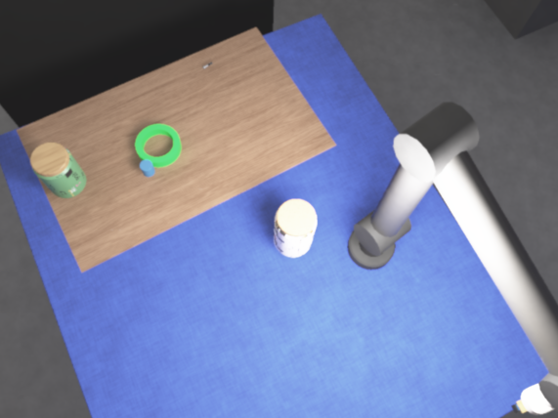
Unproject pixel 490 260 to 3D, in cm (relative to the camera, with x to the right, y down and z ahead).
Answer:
(30.6, 7.4, 77.0)

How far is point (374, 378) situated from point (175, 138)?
28.28 inches

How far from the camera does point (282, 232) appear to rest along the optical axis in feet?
3.609

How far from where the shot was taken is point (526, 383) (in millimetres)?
1128

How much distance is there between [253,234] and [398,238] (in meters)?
0.337

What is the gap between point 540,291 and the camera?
0.767 metres

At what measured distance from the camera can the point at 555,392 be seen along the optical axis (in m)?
0.801

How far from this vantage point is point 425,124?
73.8 cm

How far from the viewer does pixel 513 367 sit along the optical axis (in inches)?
44.86

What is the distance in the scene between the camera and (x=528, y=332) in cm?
79.3

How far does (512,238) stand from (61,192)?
95.1 cm

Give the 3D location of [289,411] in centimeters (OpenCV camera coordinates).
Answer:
(2.2, 41.8, 109.3)

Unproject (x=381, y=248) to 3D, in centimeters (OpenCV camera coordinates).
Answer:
(20.5, 7.9, 106.4)

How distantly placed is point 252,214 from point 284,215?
0.174 m

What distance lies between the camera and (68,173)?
1172 millimetres

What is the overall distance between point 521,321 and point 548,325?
37mm

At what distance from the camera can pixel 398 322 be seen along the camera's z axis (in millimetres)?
1169

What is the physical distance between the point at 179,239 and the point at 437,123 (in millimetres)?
690
